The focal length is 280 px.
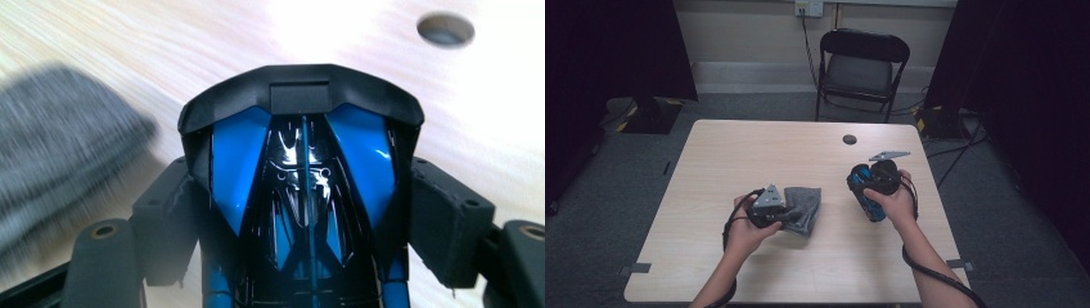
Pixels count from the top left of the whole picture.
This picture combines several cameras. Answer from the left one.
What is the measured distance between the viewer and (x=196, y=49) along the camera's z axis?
0.284 meters

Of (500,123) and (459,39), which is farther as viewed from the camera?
(459,39)

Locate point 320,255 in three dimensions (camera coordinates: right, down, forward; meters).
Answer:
(0.013, 0.028, 0.077)

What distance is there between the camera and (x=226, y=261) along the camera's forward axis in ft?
0.250

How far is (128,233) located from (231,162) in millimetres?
30

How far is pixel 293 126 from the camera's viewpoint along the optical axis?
7.7 cm

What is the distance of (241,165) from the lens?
0.251 ft

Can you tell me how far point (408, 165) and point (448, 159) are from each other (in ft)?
0.476

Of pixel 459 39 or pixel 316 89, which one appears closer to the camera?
pixel 316 89

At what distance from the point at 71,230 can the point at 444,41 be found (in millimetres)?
345

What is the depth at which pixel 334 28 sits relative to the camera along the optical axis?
0.912 ft

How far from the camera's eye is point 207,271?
0.253 feet

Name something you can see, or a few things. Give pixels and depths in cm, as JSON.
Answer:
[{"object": "blue-black toy car", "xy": [302, 193], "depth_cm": 7.7}]

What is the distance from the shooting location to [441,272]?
0.070 m

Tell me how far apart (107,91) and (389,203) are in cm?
23.5

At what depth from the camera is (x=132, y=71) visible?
27.8cm

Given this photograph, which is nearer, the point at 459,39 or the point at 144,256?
the point at 144,256

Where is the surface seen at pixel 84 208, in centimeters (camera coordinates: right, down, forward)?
(-14.1, 4.1, 20.8)
